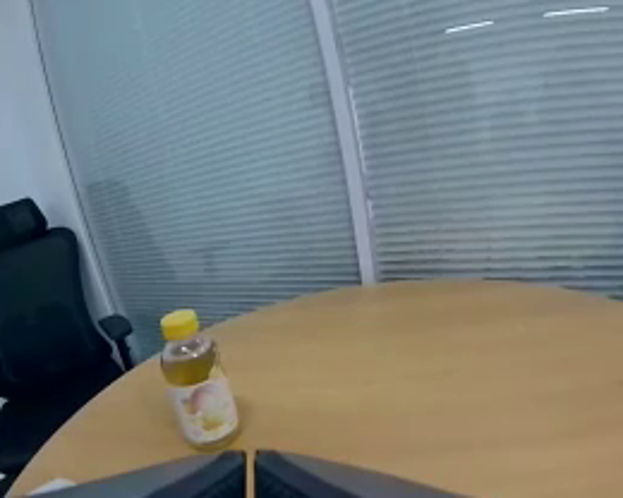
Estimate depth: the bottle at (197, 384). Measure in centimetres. 37 centimetres
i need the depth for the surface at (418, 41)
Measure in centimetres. 69 centimetres
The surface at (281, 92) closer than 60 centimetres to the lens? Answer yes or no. no
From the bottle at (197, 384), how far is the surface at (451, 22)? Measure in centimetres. 77 centimetres
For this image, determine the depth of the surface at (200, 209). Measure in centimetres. 103 centimetres
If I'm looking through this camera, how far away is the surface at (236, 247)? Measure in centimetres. 102 centimetres
